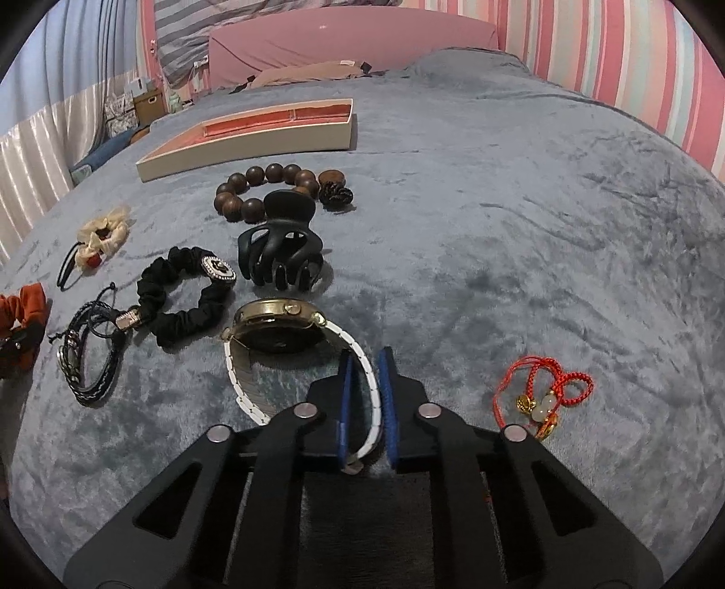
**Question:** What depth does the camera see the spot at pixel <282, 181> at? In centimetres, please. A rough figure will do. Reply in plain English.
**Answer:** The depth at the spot at pixel <282, 181> is 25 centimetres.

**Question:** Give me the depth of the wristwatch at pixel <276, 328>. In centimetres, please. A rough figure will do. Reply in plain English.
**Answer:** From where the picture was taken, the wristwatch at pixel <276, 328> is about 11 centimetres away.

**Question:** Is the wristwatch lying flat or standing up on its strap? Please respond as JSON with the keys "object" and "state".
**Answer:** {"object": "wristwatch", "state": "standing up on its strap"}

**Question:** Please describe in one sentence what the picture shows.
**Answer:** A black gripper is positioned over a grey fabric surface on which a wristwatch, bracelets, hair accessories and a shallow tray are laid out.

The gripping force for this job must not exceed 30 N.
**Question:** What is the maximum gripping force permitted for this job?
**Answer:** The maximum permitted gripping force is 30 N.

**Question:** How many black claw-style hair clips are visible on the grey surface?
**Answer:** There is one black claw-style hair clip.

